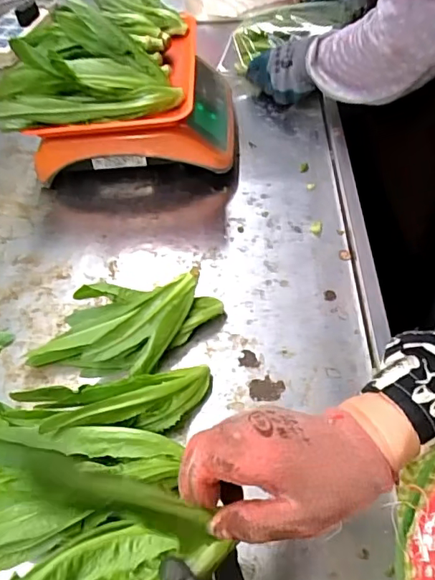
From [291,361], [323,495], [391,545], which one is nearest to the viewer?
[323,495]

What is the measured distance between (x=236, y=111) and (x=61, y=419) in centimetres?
58.6

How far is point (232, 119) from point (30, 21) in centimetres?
53.8

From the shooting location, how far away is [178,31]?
0.754 metres

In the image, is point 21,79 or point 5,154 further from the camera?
point 5,154

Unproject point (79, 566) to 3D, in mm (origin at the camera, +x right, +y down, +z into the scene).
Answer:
(-90, 181, 323)

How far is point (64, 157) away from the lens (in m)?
0.701

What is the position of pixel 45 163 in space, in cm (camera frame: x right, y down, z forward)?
(-24.6, -18.0, 71.5)

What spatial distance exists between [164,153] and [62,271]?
0.212m

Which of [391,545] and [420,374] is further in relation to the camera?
[391,545]

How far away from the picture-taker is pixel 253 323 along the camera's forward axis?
58.1 centimetres

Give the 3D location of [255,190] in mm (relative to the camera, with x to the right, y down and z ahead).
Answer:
(54, -141, 716)

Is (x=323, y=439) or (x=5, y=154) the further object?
(x=5, y=154)

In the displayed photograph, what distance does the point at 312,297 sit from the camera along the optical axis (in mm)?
596

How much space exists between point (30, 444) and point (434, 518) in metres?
0.352

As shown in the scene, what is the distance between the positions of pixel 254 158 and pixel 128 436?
0.470m

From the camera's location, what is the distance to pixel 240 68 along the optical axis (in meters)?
0.882

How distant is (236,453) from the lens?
0.304 m

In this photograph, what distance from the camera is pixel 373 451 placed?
311mm

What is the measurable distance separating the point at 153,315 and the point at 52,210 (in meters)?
0.278

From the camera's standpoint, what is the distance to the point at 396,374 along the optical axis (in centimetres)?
34.0

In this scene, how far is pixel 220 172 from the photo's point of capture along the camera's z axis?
723 mm

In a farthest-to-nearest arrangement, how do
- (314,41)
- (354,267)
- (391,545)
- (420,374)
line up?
(314,41)
(354,267)
(391,545)
(420,374)
